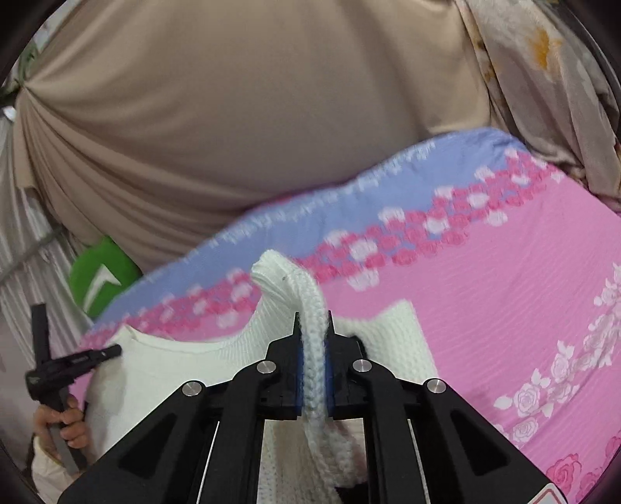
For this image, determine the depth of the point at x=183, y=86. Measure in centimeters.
36.2 centimeters

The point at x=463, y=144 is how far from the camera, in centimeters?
36.2 centimeters

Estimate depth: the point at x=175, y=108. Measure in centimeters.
39.0 centimeters

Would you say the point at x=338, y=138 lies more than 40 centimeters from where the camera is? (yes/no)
yes

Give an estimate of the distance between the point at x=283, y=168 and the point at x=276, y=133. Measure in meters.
0.089 meters

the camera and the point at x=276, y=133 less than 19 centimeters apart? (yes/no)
no

